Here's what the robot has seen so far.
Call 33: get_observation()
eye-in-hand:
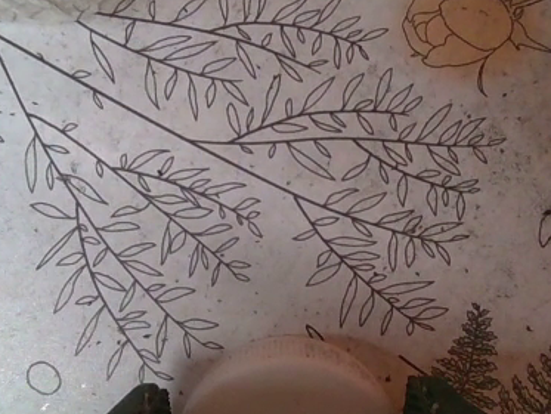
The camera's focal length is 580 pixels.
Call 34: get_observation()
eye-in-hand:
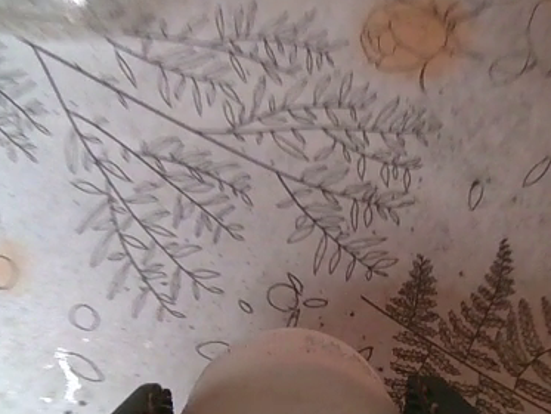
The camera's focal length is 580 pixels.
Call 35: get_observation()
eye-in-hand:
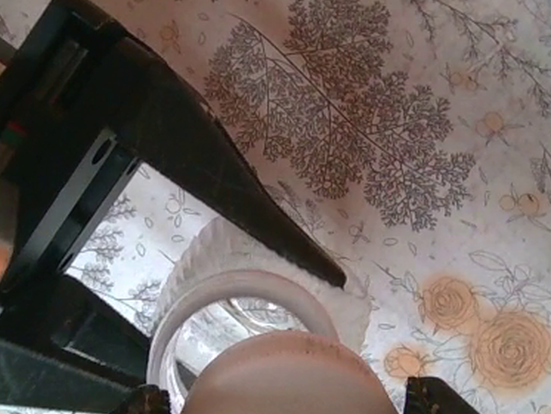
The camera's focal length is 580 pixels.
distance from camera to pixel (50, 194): 5.4 in.
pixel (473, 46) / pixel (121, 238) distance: 8.5 in.
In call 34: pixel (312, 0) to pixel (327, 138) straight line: 1.2 in.
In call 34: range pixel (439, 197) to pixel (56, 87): 3.5 in.
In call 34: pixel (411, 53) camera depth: 5.1 in.
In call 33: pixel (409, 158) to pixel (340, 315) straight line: 1.2 in.
